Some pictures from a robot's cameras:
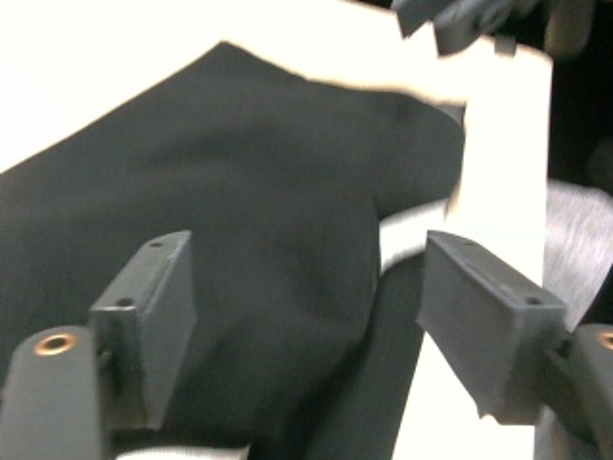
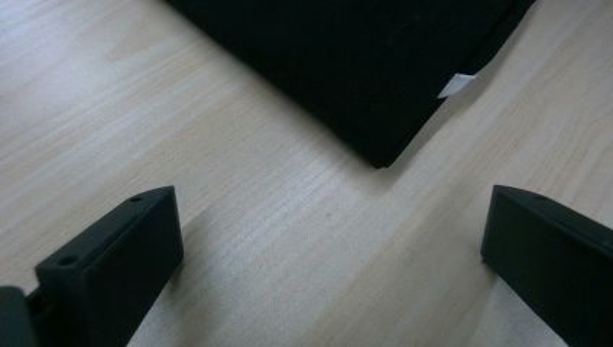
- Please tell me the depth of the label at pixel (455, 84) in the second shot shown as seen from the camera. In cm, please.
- 13.2 centimetres
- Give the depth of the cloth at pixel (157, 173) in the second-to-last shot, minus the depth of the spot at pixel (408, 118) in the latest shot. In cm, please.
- 11.2 centimetres
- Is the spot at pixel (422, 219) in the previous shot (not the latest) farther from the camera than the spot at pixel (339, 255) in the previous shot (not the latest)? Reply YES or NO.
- YES
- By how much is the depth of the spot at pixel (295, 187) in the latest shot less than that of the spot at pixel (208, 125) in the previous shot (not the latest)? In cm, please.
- 16.0 centimetres
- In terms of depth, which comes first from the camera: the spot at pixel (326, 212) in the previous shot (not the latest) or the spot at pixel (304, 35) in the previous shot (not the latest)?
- the spot at pixel (326, 212) in the previous shot (not the latest)
